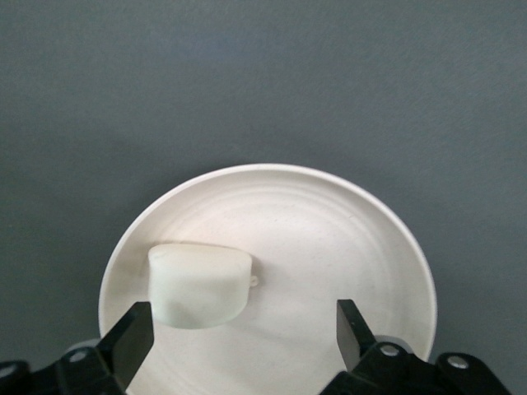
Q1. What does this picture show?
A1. It shows a smooth whitish object on a round off-white plate, with a black gripper's fingers at the bottom edge.

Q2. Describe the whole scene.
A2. A round, cream-white plate sits on a plain dark grey surface. A smooth, whitish object with a flat top edge and rounded lower corners is on the left part of the plate. Two black gripper fingers reach in from the bottom of the view.

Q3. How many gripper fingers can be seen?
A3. Two gripper fingers can be seen.

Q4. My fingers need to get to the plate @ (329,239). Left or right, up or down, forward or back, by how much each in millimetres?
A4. I'd say 50 mm to the right, 35 mm up and 38 mm forward.

